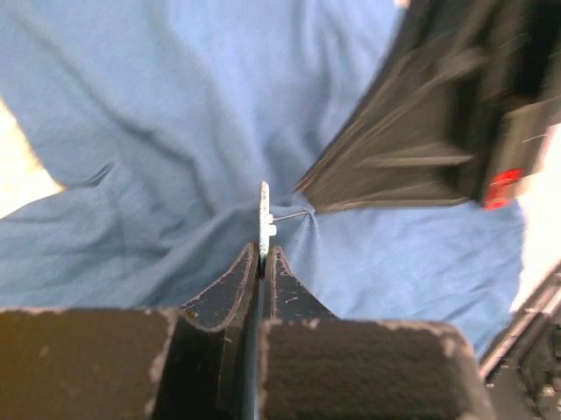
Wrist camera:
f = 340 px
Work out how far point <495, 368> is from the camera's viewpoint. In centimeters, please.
about 37.2 centimeters
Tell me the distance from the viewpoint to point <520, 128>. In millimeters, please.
about 134 millimeters
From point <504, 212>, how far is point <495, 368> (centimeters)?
about 19.5 centimeters
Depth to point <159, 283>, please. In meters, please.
about 0.186 meters
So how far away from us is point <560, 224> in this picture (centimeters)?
about 54.8 centimeters
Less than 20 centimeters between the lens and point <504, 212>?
no
